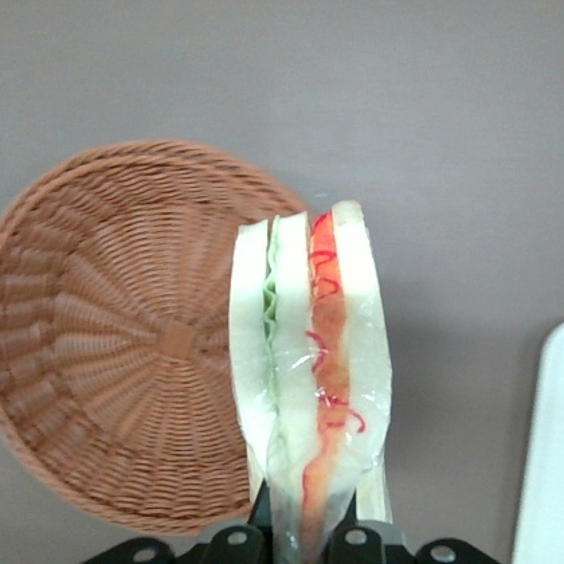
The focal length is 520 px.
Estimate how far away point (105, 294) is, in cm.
41.4
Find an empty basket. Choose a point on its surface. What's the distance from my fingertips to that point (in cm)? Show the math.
Where the fingertips would meet: pixel (312, 496), depth: about 16.3 cm
Empty basket: pixel (106, 335), depth: about 42.0 cm
Ahead = object depth - fingertip depth = 42.0 - 16.3 = 25.7 cm
Right of the fingertips: about -18.6 cm
Down from the fingertips: about -4.8 cm
Total distance = sqrt(ahead^2 + right^2 + down^2) = sqrt(25.7^2 + (-18.6)^2 + (-4.8)^2) = 32.1 cm
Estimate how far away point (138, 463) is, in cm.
43.3
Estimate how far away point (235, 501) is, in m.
0.404
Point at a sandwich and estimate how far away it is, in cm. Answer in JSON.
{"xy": [309, 363], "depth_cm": 14.6}
